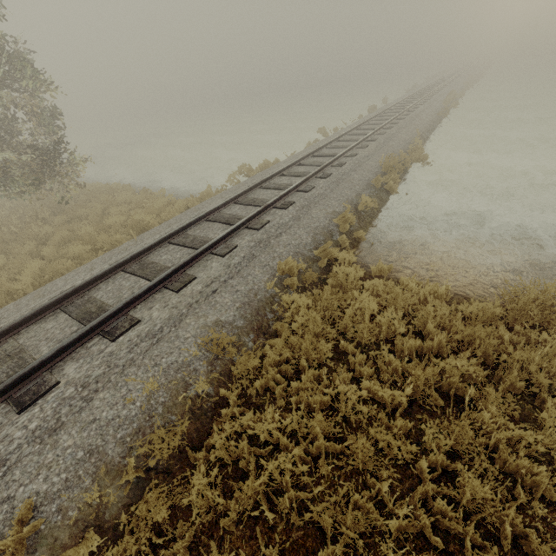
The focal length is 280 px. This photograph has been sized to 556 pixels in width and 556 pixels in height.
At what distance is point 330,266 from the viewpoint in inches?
261

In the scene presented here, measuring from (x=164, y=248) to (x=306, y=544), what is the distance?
6.49m

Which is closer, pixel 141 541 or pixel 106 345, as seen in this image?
pixel 141 541

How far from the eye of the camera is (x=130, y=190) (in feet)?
44.9

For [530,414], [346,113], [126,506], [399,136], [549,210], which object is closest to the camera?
[126,506]

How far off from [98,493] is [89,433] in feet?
2.56

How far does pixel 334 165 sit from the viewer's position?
36.2ft

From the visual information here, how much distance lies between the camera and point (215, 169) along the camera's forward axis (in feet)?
55.4

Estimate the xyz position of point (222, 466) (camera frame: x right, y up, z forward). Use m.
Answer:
(-0.71, -2.42, 3.58)

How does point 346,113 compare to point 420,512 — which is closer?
point 420,512

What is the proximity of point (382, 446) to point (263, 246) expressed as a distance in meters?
4.79

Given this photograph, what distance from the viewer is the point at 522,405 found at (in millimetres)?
3703

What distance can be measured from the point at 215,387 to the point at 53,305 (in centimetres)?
394

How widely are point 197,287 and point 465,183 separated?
35.2ft

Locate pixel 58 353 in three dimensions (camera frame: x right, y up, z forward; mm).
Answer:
(-3489, -1195, 4422)

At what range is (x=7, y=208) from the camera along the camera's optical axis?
13.3m

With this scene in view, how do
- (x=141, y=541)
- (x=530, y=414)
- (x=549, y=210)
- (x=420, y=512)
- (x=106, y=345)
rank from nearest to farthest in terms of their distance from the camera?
(x=420, y=512) → (x=141, y=541) → (x=530, y=414) → (x=106, y=345) → (x=549, y=210)

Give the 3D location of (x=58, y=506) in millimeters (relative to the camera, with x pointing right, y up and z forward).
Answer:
(-2386, -2480, 3023)

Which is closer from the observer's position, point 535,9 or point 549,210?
point 549,210

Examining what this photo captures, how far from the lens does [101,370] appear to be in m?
4.26

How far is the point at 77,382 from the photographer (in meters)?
4.11
